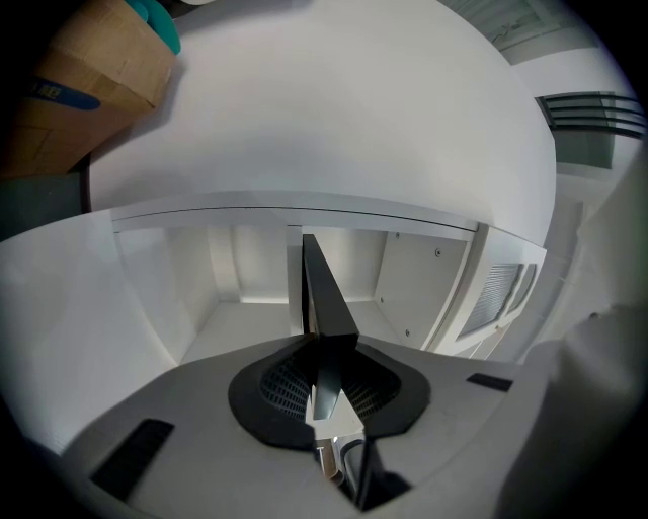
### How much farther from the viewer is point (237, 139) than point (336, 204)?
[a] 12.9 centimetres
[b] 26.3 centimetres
[a] 12.9 centimetres

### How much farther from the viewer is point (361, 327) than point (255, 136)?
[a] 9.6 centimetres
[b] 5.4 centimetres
[a] 9.6 centimetres

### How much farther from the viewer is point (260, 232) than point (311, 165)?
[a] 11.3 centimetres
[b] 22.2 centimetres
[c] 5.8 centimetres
[c] 5.8 centimetres

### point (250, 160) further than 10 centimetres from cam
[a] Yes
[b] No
[a] Yes

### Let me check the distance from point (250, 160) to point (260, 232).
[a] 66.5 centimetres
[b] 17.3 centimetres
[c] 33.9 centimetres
[b] 17.3 centimetres

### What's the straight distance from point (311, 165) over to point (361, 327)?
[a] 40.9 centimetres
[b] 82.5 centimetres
[a] 40.9 centimetres

